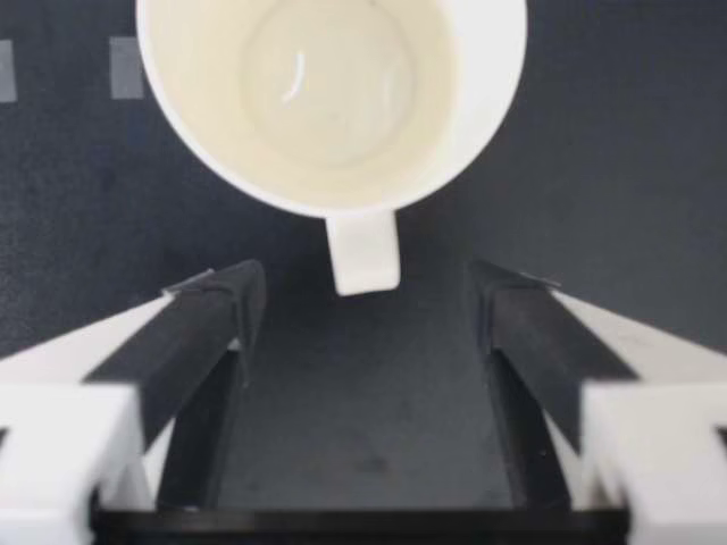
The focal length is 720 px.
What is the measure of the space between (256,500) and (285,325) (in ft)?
0.20

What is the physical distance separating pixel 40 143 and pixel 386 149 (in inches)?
4.33

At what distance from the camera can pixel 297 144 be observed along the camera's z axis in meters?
0.23

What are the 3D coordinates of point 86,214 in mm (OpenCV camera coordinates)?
(-89, -22, 235)

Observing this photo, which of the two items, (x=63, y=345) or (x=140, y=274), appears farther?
(x=140, y=274)

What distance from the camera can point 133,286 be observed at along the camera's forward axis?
23.9 centimetres

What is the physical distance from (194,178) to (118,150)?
0.084 feet

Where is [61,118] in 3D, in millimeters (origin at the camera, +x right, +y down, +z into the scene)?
(-95, -52, 230)

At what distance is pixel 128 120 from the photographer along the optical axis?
232mm

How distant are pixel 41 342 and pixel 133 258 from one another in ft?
0.14

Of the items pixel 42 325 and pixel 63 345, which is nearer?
pixel 63 345

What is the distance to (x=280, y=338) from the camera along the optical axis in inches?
9.68

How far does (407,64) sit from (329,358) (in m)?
0.10

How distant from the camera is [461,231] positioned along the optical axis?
24.4 cm

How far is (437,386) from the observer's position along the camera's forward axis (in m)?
0.25

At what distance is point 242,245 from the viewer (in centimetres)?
24.0

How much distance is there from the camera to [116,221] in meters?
0.24

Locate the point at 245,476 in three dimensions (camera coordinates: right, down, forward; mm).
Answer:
(-39, 67, 250)

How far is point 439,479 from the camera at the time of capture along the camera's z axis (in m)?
0.26

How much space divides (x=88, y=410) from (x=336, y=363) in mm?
184

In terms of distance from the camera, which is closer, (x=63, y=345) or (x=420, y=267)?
(x=63, y=345)
